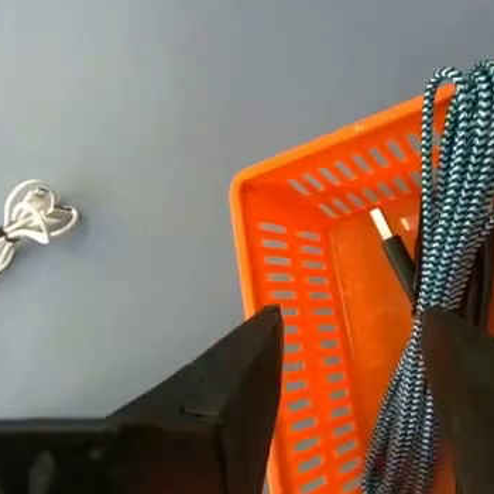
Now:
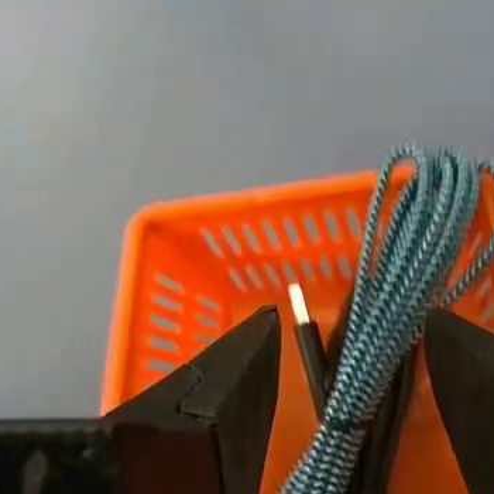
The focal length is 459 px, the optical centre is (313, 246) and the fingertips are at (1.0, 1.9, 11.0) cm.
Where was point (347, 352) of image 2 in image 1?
[425, 258]
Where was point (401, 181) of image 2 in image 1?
[444, 102]
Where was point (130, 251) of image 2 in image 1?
[235, 211]
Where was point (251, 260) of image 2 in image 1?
[335, 193]
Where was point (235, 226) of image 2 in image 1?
[314, 170]
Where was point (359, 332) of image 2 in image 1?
[431, 240]
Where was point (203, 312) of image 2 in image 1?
[306, 244]
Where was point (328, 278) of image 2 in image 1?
[404, 192]
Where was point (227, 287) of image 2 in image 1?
[321, 218]
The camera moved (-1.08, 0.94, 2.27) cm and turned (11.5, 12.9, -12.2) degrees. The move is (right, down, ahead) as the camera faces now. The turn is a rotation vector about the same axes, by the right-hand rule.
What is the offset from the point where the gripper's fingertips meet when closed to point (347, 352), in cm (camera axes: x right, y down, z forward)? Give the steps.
In image 1: (425, 258)
Lens distortion: small
Without the rotation = (425, 258) rotated by (-11.5, -12.9, 12.2) degrees = (307, 363)
Parallax in x = 307 − 347 = -40 px
Pixels from centre = 307 − 313 = -6 px
Depth = (focal length × move right − pixels from centre × move ahead) ÷ parallax = (459 × (-1.08) − (-6) × 2.27) ÷ (-40) = (-495.72 − (-13.62)) ÷ (-40) = -482.1 ÷ (-40) = 12.1 cm
Right of the camera = (x − centre x) × depth ÷ focal length = (347 − 313) × 12.1 ÷ 459 = 0.9 cm
Down from the camera = (y − centre y) × depth ÷ focal length = (352 − 246) × 12.1 ÷ 459 = 2.8 cm
From the fingertips = (right, down, depth) − fingertips = (0.9, 2.8, 12.1) − (1.0, 1.9, 11.0) = (-0.1, 0.9, 1.1) cm
Between the fingers? maybe
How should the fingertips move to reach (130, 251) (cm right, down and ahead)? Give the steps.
In image 1: (235, 211)
Lens distortion: small
Without the rotation = (235, 211) rotated by (-11.5, -12.9, 12.2) degrees = (123, 276)
Parallax in y = 276 − 251 = 25 px
Pixels from centre = 276 − 246 = 30 px
Depth = (focal length × move down − pixels from centre × move ahead) ÷ parallax = (459 × 0.94 − 30 × 2.27) ÷ 25 = (431.46 − 68.1) ÷ 25 = 363.36 ÷ 25 = 14.5 cm
Right of the camera = (x − centre x) × depth ÷ focal length = (130 − 313) × 14.5 ÷ 459 = -5.8 cm
Down from the camera = (y − centre y) × depth ÷ focal length = (251 − 246) × 14.5 ÷ 459 = 0.2 cm
From the fingertips = (right, down, depth) − fingertips = (-5.8, 0.2, 14.5) − (1.0, 1.9, 11.0) = (-6.8, -1.7, 3.5) cm
Between the fingers? no
